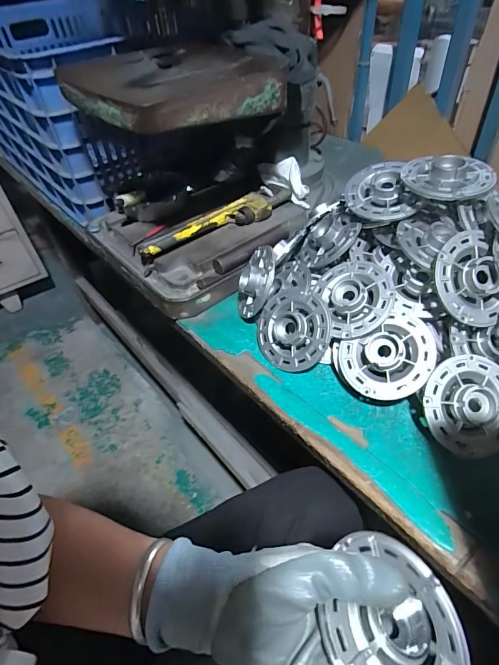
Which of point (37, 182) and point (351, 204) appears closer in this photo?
point (351, 204)

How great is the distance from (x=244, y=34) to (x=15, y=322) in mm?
1556

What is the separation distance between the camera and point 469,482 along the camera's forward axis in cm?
41.1

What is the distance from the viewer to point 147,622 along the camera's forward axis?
0.815 feet

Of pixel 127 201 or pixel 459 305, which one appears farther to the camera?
pixel 127 201

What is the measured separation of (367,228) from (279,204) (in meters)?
0.234

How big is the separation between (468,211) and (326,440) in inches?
12.84

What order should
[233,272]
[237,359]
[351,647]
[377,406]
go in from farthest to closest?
[233,272], [237,359], [377,406], [351,647]

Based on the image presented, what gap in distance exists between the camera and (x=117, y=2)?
1056 mm

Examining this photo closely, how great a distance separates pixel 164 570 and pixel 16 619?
0.080 meters

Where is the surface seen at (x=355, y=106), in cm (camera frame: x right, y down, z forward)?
(28.1, -59.5, 101.8)

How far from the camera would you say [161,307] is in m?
0.621

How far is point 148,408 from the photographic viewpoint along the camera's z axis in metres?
1.355

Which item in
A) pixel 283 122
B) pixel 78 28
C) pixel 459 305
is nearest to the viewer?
pixel 459 305

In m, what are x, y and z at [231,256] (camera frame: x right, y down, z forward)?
(-0.027, -0.121, 0.625)

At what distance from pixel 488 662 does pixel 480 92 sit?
1071mm

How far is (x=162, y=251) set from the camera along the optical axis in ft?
2.092

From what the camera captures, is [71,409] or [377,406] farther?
[71,409]

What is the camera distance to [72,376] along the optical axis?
148.6 cm

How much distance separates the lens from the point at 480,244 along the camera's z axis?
446 mm

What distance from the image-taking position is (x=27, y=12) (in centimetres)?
103.3

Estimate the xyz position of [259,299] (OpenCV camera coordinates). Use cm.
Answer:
(1.6, -4.8, 56.5)

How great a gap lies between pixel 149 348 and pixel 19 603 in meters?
1.008
